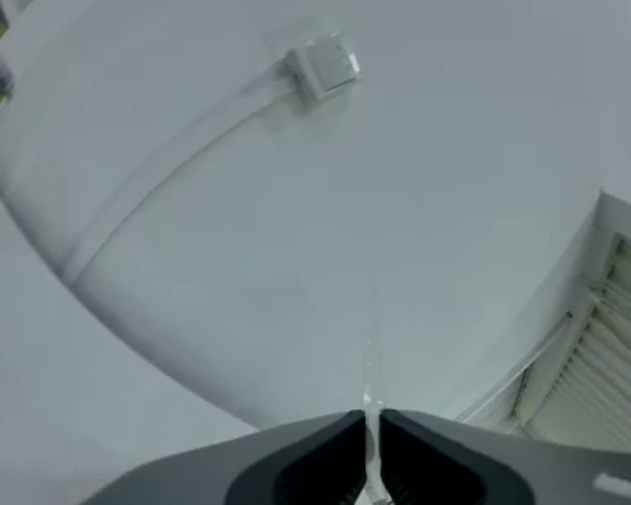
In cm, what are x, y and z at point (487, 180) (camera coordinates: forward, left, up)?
(51.7, -41.9, 20.1)

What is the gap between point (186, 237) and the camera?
404 mm

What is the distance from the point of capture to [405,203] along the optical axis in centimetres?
48.6

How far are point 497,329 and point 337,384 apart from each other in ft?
2.607

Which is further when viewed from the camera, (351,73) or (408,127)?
(408,127)

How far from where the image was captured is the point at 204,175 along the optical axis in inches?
14.93

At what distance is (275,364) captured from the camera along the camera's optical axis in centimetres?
55.6

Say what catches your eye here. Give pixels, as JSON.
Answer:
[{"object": "wall socket", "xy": [324, 63]}]

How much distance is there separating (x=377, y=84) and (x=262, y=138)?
0.211 metres

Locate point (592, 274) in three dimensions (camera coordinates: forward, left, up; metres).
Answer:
(0.937, -1.741, -0.056)

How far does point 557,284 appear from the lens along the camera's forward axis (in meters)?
0.920

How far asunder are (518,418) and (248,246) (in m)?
6.195

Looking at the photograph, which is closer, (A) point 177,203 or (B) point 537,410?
(A) point 177,203

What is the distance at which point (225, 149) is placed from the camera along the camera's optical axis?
373 mm

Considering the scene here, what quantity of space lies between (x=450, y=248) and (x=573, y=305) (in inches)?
68.85

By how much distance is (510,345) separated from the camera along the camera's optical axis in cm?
102.6

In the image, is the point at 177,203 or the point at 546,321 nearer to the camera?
the point at 177,203

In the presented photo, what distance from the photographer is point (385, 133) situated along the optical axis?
0.421 metres
